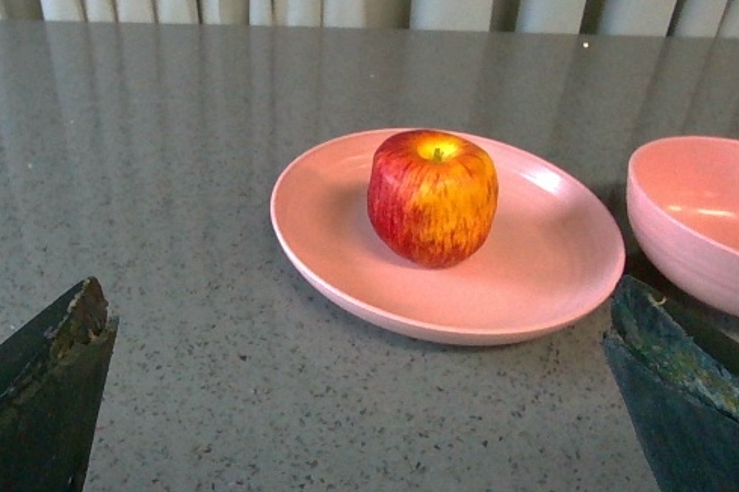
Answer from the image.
Give the along-axis distance from the fingertip plane to the bowl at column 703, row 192.
A) 13 centimetres
B) 71 centimetres
C) 40 centimetres
D) 23 centimetres

D) 23 centimetres

Does the plate at column 547, row 264 sit on the left-hand side of the gripper in this picture?
A) Yes
B) No

B) No

Is the apple on the left or right of the gripper as seen in the photo?
A) right
B) left

A) right

